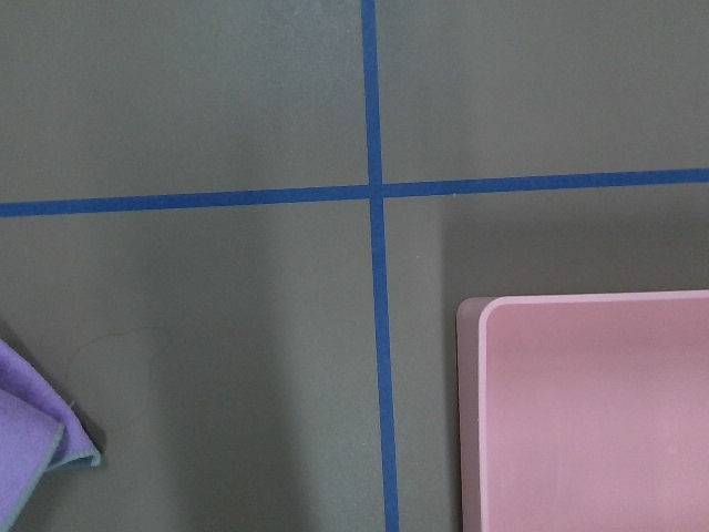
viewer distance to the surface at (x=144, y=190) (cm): 36.9
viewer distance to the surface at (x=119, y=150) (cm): 36.8
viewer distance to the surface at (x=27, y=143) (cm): 36.7
